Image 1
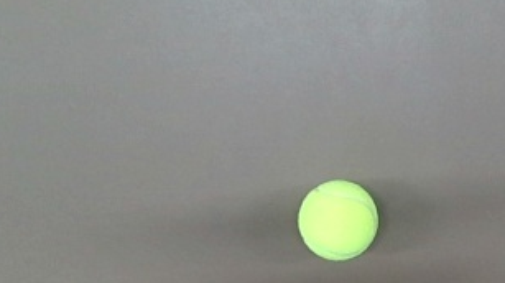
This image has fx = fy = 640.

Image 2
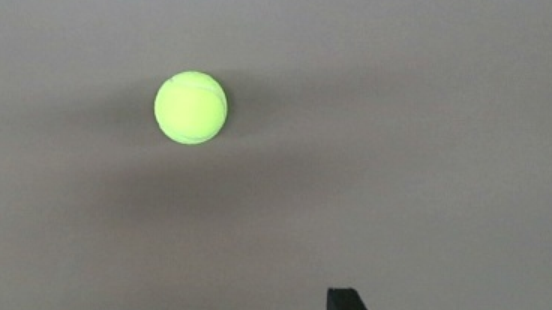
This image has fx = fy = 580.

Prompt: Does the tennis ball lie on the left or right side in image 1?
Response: right

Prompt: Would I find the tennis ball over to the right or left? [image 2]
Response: left

